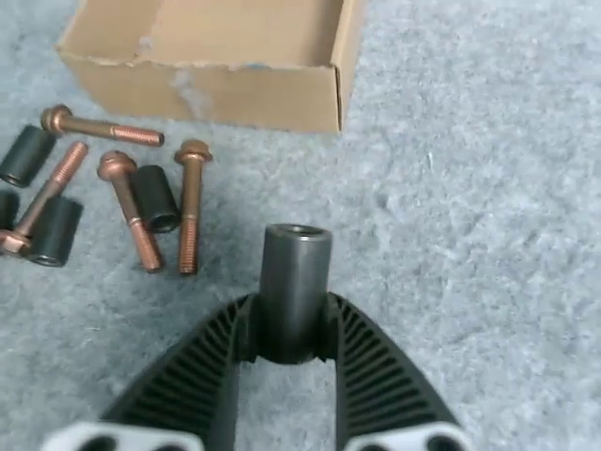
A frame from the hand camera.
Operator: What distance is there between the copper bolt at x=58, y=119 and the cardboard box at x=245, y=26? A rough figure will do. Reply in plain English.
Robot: Roughly 13 cm.
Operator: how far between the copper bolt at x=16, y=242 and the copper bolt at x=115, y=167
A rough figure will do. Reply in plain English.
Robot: It comes to 6 cm.
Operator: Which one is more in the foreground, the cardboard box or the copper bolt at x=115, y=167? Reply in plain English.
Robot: The closer one is the copper bolt.
